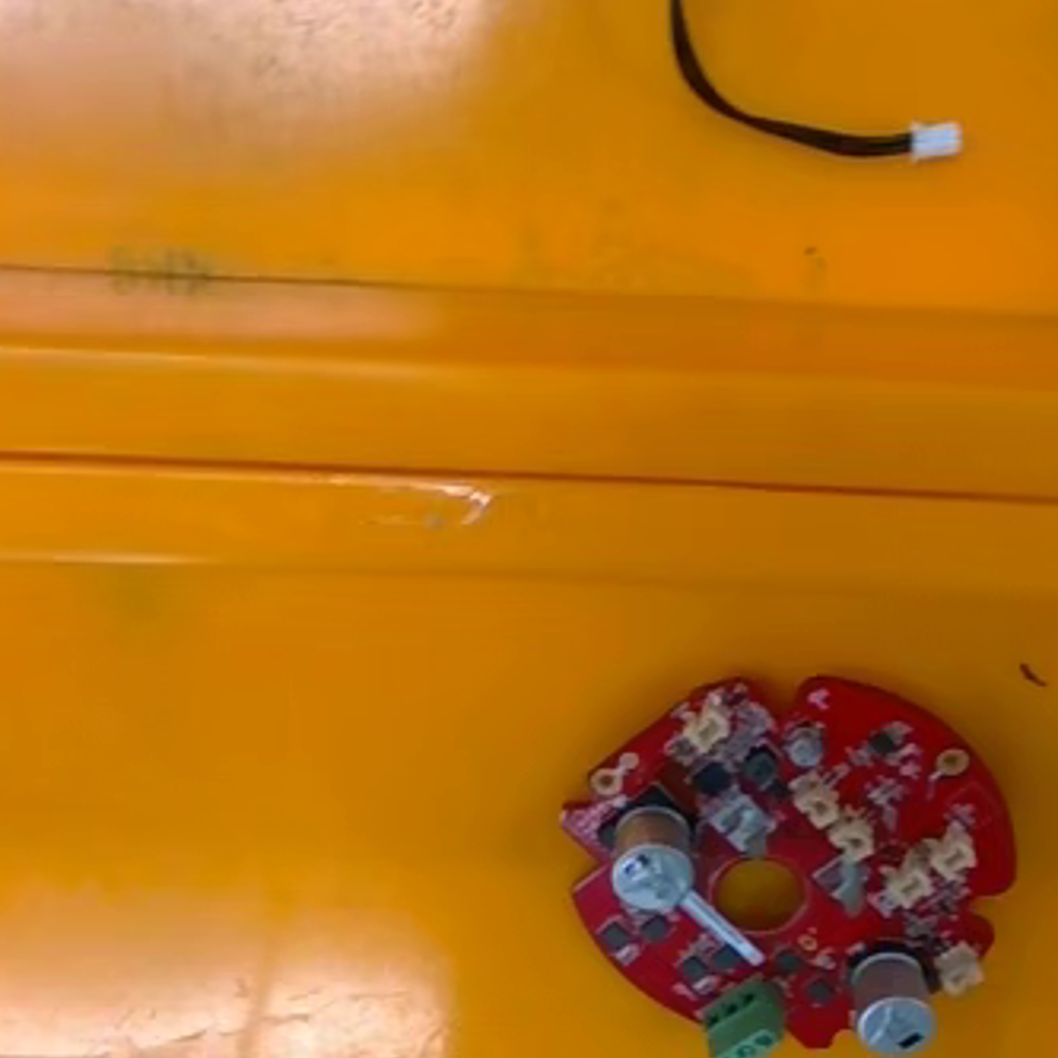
(1) How much jaw opening does the green terminal block at <748, 1021> require?
Solution: 18 mm
(2) What depth does the camera see the green terminal block at <748, 1021> at?
Solution: 268 mm
